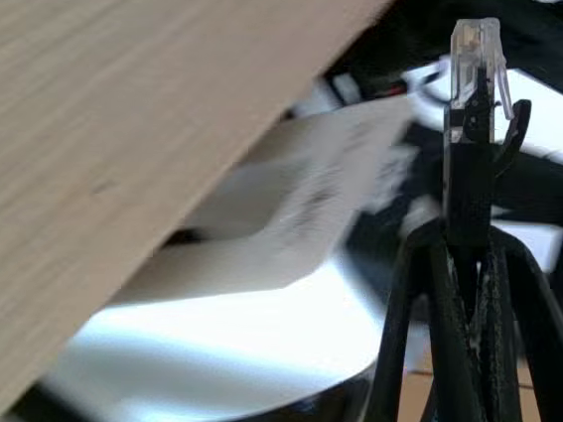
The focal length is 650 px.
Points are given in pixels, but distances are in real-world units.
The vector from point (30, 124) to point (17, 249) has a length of 0.048 m.
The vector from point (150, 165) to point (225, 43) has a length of 0.075 m.
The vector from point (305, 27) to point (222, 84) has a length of 0.069 m.
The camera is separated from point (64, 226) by 0.280 m.
